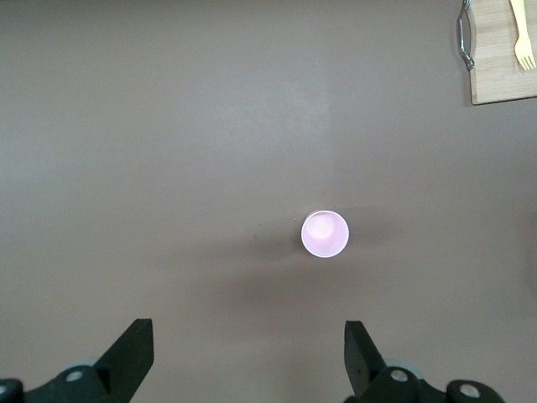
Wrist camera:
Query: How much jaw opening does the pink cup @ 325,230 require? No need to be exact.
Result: Around 0.08 m across.
